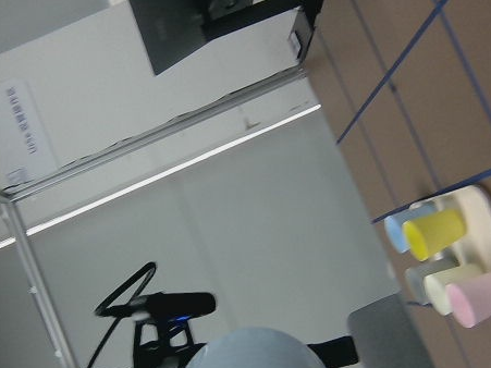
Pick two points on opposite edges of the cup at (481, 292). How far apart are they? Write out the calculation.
Actual size ≈ 6.6 cm
Endpoints: (476, 277), (489, 316)
Size in the image = sqrt((489 - 476)^2 + (316 - 277)^2) = 41 px
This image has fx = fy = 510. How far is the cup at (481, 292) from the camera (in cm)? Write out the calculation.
Distance from the camera = focal length * actual size / size in the image = 510 * 6.6 / 41 = 82.1 cm
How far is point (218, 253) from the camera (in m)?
2.54
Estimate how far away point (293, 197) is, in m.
2.54
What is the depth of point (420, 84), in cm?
83.7
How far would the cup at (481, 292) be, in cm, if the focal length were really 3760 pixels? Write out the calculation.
Distance from the camera = focal length * actual size / size in the image = 3760 * 6.6 / 41 = 605.3 cm
